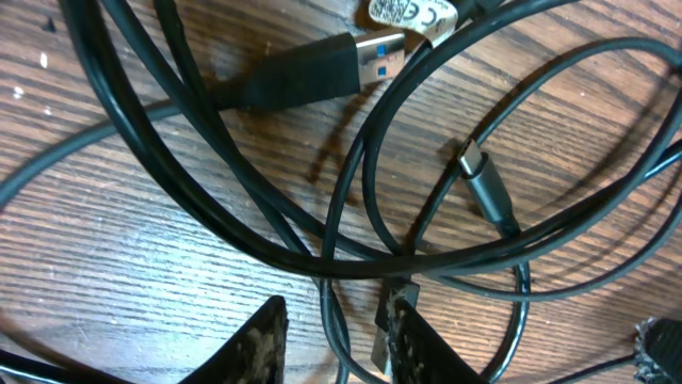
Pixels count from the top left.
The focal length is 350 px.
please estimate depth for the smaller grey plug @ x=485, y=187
10.4 centimetres.
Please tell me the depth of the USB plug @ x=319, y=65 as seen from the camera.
8.5 centimetres.
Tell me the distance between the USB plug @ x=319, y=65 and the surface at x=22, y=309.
11.8 centimetres.
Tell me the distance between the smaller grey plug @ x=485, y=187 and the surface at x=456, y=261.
2.5 centimetres.
